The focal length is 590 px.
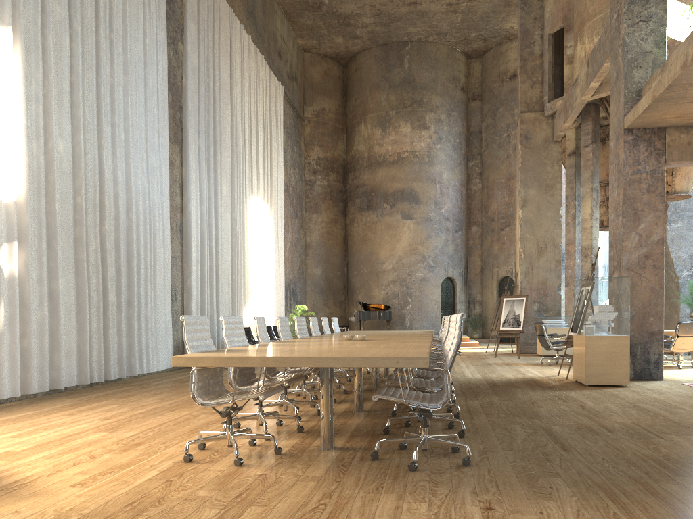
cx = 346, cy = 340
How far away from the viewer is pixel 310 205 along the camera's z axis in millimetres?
23760

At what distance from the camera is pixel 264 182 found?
17.5m

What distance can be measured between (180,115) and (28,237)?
5.89m

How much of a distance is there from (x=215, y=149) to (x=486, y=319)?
14.1 m

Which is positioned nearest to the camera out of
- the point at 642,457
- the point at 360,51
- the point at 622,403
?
the point at 642,457

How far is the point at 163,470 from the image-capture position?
154 inches

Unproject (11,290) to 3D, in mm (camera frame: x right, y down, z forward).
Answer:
(-3961, -586, 7025)

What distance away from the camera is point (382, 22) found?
21209 millimetres

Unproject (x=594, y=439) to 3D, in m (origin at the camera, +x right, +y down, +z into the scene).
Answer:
(1.99, 0.80, 4.78)

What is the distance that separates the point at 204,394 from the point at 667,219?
47.7 feet

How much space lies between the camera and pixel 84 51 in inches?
336

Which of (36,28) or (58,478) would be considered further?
(36,28)

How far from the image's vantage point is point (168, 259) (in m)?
11.3

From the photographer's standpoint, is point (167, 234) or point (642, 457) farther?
point (167, 234)

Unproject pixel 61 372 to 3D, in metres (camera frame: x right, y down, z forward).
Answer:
(-3.78, 0.43, 7.90)

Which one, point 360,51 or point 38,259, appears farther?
point 360,51

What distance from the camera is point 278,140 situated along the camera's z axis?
62.4ft

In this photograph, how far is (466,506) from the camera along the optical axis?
311 cm

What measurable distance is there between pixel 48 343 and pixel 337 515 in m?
6.24

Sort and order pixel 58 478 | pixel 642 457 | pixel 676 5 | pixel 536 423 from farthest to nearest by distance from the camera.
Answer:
pixel 676 5, pixel 536 423, pixel 642 457, pixel 58 478

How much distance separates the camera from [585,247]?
49.4 ft

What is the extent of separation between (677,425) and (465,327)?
1907 cm

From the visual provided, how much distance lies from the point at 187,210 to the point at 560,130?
31.1ft
